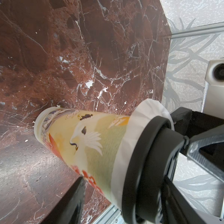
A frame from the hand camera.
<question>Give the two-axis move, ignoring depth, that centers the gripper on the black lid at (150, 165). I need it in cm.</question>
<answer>1.9 cm right, 2.5 cm up</answer>
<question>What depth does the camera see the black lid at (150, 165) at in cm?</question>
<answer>about 7.8 cm</answer>
